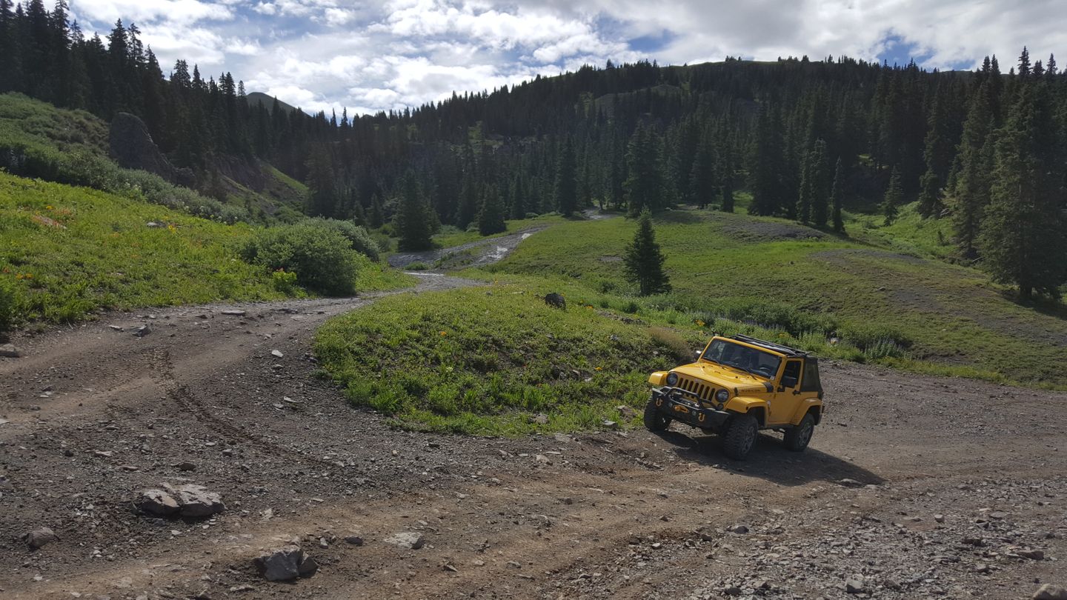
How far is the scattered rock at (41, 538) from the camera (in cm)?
566.4
